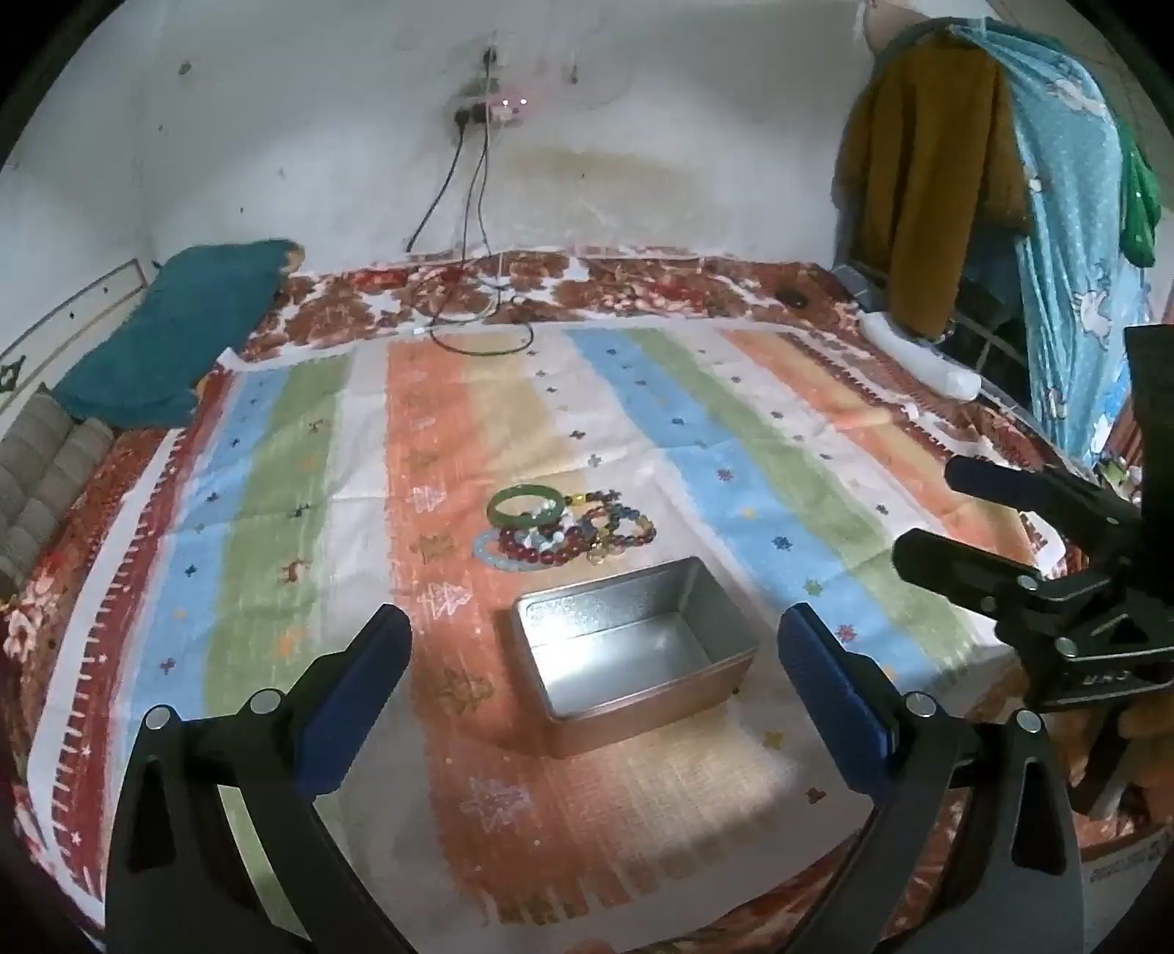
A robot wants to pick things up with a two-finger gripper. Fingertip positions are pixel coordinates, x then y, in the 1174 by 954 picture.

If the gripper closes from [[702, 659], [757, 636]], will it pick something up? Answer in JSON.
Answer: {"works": true}

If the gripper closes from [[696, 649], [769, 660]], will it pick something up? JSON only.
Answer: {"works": true}

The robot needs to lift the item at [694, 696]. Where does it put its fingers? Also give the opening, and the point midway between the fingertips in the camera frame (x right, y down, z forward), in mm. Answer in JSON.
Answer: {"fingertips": [[647, 677], [681, 731]], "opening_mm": 43, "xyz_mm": [44, 138, 258]}

